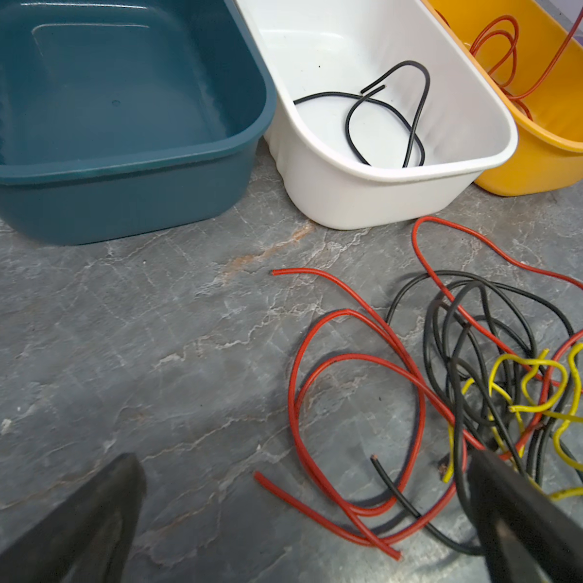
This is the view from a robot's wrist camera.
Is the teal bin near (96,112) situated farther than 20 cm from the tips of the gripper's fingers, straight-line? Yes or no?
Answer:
yes
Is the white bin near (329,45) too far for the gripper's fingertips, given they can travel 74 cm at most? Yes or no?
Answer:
no
